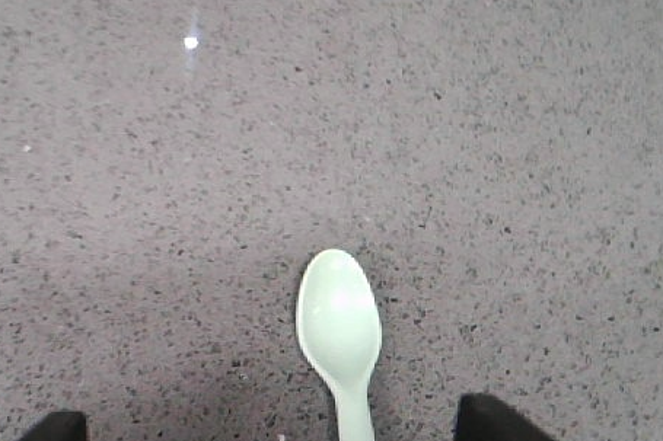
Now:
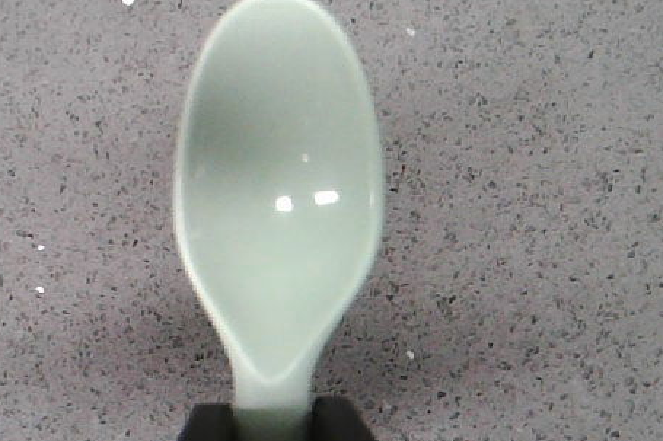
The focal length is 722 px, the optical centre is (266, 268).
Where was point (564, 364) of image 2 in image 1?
[571, 398]
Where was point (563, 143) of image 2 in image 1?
[564, 203]
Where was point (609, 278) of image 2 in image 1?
[608, 324]
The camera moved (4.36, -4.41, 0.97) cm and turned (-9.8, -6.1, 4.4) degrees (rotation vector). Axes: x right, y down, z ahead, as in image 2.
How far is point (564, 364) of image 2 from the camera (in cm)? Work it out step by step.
Match in image 1: (571, 398)
Lens distortion: small
With the camera's turn undone = (571, 398) rotated by (9.8, 6.1, -4.4) degrees = (666, 249)
Shift in y = 249 - 364 = -115 px
Pixels from centre = 249 - 268 = -19 px
Depth = (focal length · move down - pixels from centre · move ahead) / shift = (722 · (-4.41) - (-19) · 0.97) / (-115) = (-3184.02 - (-18.43)) / (-115) = -3165.59 / (-115) = 27.5 cm
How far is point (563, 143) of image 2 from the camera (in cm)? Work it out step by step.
Match in image 1: (564, 203)
Lens distortion: small
With the camera's turn undone = (564, 203) rotated by (9.8, 6.1, -4.4) degrees = (659, 40)
Shift in y = 40 - 143 = -103 px
Pixels from centre = 40 - 268 = -228 px
Depth = (focal length · move down - pixels from centre · move ahead) / shift = (722 · (-4.41) - (-228) · 0.97) / (-103) = (-3184.02 - (-221.16)) / (-103) = -2962.86 / (-103) = 28.8 cm
